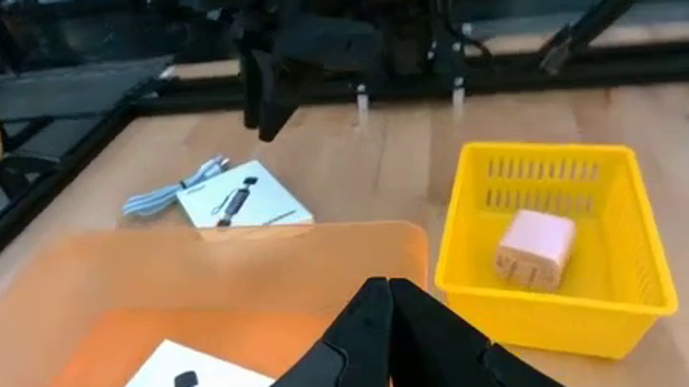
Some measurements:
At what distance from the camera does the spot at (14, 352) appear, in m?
0.28 meters.

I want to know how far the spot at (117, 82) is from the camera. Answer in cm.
320 centimeters.

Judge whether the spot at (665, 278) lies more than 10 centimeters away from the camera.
Yep.

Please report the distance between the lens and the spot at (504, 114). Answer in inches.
21 inches.

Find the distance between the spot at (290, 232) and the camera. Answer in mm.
307 millimeters.

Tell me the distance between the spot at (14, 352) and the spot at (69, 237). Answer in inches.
3 inches.

